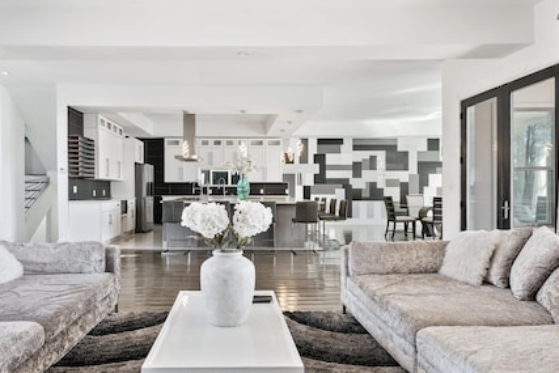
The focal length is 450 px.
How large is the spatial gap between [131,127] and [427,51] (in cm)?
729

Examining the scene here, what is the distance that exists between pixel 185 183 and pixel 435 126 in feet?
22.3

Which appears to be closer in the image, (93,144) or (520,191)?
(520,191)

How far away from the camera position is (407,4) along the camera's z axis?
4.35 meters

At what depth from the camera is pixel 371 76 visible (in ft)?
23.7

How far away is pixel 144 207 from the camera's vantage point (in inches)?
429

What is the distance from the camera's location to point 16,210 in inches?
286

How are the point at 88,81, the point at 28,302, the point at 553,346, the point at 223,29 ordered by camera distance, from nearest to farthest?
the point at 553,346, the point at 28,302, the point at 223,29, the point at 88,81

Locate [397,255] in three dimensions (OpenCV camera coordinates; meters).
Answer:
(0.90, 0.54, 3.62)

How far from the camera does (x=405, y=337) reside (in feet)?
8.17

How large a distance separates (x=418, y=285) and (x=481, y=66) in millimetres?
3309

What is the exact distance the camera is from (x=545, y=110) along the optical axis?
4.54 metres

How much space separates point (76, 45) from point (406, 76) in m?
5.00

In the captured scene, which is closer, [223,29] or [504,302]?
[504,302]

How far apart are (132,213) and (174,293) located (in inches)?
258

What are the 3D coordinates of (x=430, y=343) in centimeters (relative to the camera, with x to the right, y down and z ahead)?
(70, 74, 220)

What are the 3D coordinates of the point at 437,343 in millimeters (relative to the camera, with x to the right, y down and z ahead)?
(716, 719, 2128)

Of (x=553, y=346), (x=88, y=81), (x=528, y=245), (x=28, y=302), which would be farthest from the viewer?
(x=88, y=81)

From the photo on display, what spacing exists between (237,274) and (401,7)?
329cm

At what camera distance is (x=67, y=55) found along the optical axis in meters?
4.48

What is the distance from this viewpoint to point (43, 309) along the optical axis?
7.93 ft

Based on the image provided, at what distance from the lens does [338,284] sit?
501 cm
